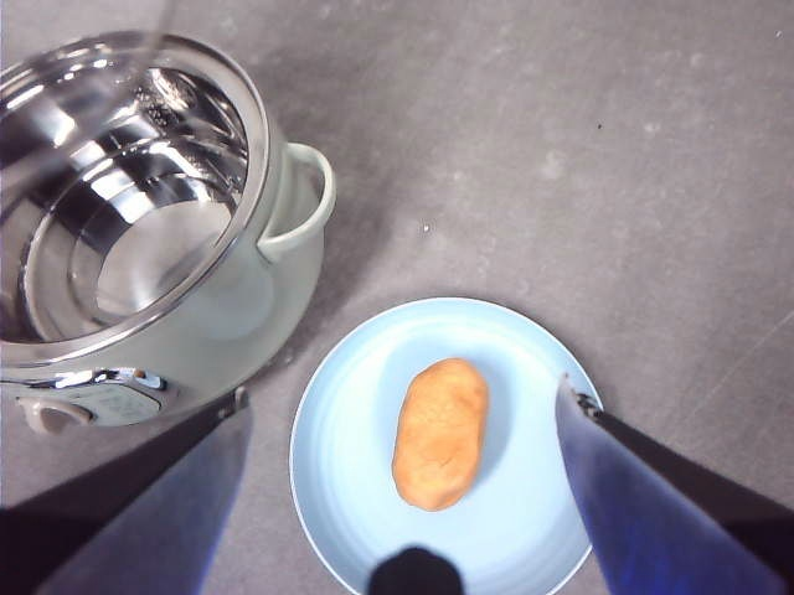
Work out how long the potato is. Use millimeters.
91 mm

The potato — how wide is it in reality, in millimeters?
51 mm

